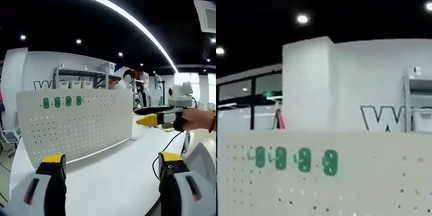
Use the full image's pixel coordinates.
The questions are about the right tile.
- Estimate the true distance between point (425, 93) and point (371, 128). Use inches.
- 33.7 inches.
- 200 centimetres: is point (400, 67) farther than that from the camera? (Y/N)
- Y.
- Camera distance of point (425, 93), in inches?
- 97.2 inches.
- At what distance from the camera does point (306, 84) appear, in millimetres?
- 2886 millimetres.
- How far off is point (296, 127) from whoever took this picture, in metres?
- 2.828 metres.
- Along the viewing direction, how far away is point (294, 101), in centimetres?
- 290.7 centimetres.
